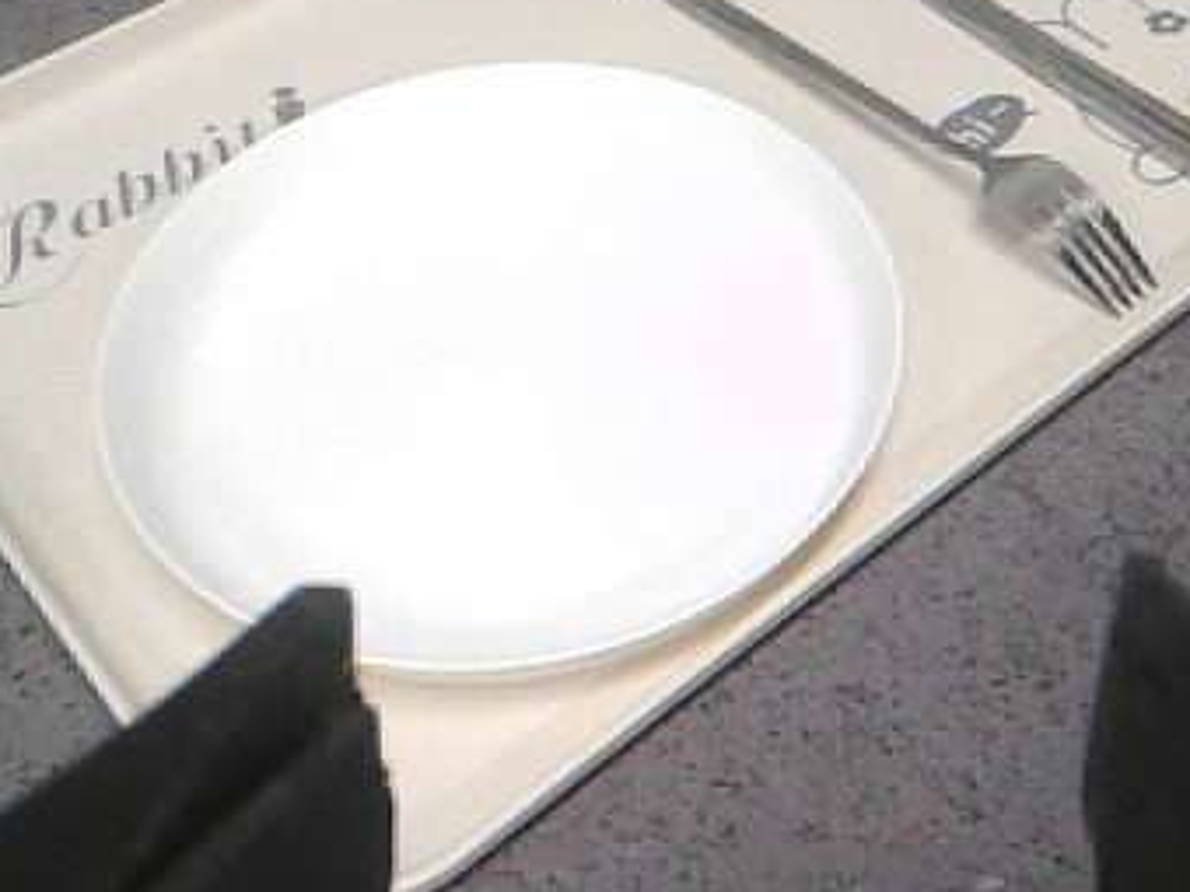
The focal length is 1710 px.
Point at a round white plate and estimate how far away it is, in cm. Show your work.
Location: (516, 351)
Edges: (99, 370), (897, 370)
Apparent size = 897 - 99 = 798 px
Actual size ≈ 18.1 cm
Distance = focal length · actual size / apparent size = 1710 · 18.1 / 798 = 38.8 cm
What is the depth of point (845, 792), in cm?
33.9
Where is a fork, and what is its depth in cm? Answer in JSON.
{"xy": [1037, 201], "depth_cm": 42.5}
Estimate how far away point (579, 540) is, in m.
0.375
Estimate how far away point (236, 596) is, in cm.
35.5
